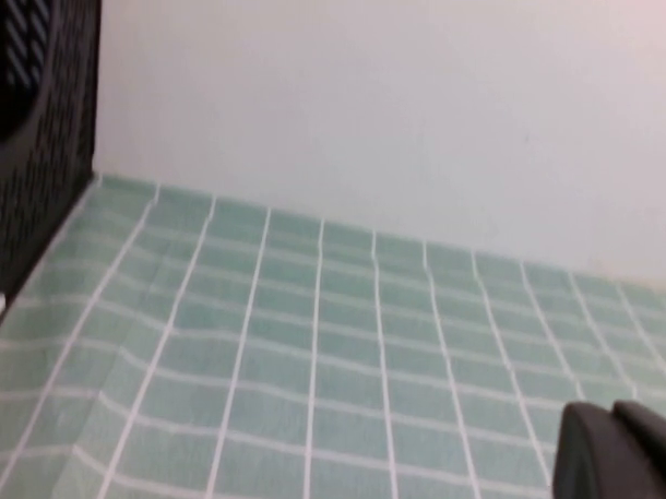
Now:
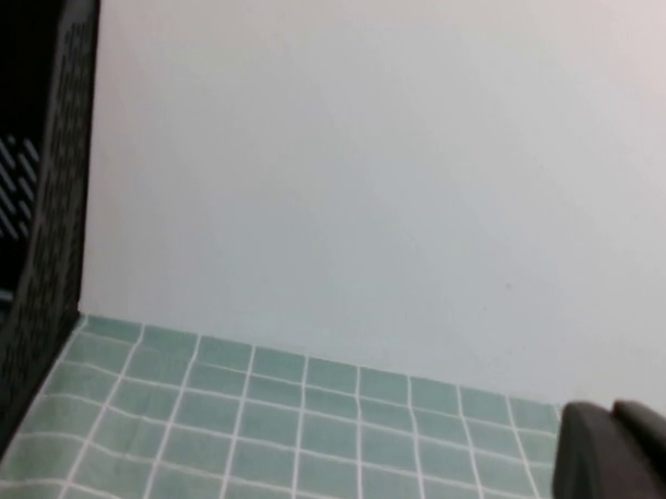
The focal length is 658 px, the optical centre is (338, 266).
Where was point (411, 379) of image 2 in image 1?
[426, 244]
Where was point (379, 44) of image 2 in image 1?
out of view
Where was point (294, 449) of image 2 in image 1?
[313, 291]
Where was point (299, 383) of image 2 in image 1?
[316, 241]
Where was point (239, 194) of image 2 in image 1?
[254, 42]
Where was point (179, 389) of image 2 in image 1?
[199, 237]
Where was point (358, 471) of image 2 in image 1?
[377, 310]
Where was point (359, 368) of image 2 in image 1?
[375, 232]
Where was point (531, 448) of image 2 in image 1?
[545, 302]
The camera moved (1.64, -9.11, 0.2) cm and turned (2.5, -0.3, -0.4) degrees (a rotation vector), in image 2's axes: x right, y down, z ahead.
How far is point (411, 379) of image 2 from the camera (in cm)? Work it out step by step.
In image 1: (426, 244)
Lens distortion: small
Without the rotation = (426, 244) rotated by (-2.5, 0.3, 0.4) degrees = (430, 273)
Disparity in y = 273 - 379 = -106 px
Pixels from centre = 273 - 266 = 7 px
Depth = (focal length * move down - pixels from centre * move ahead) / disparity = (658 * (-9.11) - 7 * 0.2) / (-106) = (-5994.38 - 1.4) / (-106) = -5995.78 / (-106) = 56.6 cm
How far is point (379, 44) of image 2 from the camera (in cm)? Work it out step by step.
In image 1: out of view, so can't triangulate
Depth by eye ~ 44.7 cm
